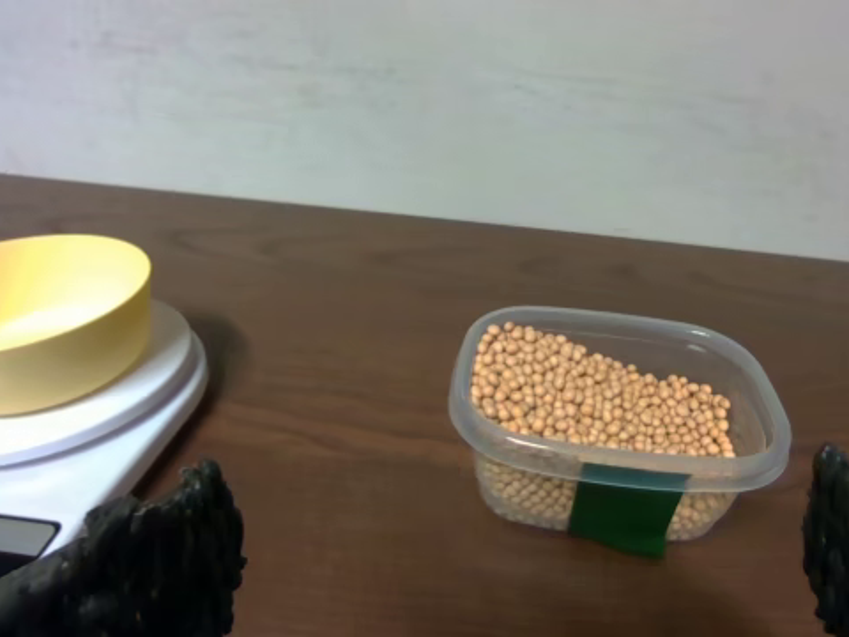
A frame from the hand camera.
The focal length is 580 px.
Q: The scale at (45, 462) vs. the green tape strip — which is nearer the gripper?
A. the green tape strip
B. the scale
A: A.
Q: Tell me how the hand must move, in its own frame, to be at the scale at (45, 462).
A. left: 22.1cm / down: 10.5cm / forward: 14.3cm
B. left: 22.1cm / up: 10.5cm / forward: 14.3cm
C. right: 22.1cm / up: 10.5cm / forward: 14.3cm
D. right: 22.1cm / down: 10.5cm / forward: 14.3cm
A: A.
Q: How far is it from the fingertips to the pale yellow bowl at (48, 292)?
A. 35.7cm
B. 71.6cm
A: A.
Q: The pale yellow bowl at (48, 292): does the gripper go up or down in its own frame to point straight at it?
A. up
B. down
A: B.
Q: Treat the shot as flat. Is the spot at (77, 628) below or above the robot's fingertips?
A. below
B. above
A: A.
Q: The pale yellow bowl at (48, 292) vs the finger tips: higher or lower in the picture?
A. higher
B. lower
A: A.
